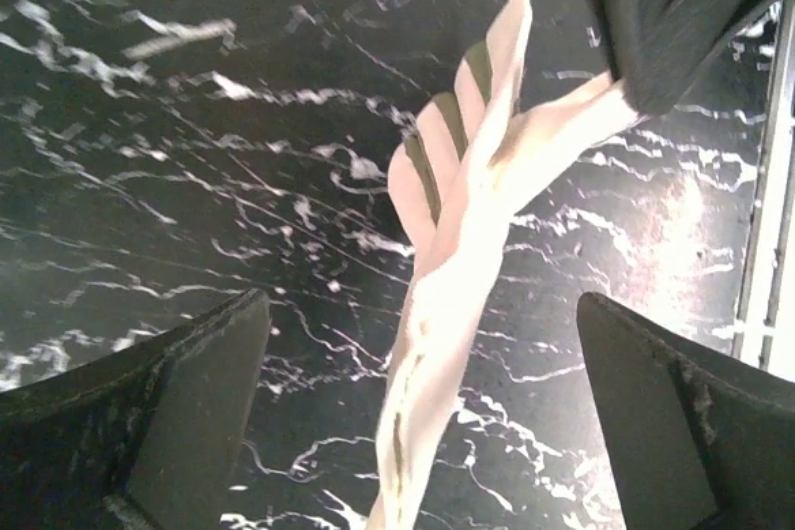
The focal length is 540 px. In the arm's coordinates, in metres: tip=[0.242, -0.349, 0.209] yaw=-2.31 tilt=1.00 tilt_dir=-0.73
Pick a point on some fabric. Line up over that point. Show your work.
Fabric: at (479, 158)
Spot straight below the gripper: (422, 304)
Error right in the picture ≈ 0.017 m
Error up in the picture ≈ 0.045 m
Picture right, in the arm's axes = (cos(yaw), sin(yaw)) = (cos(-2.31), sin(-2.31)) = (-0.674, -0.739)
Picture up, in the arm's axes = (-sin(yaw), cos(yaw)) = (0.739, -0.674)
Move = error right · picture right + error up · picture up = 0.017 · (-0.674, -0.739) + 0.045 · (0.739, -0.674) = (0.022, -0.043) m
New position = tip + move = (0.242, -0.349) + (0.022, -0.043) = (0.264, -0.392) m
Distance to move = √(0.022² + (-0.043)²) = 0.048 m
Lined up to begin with (within 0.02 m)? 0.048 ≥ 0.02, so no
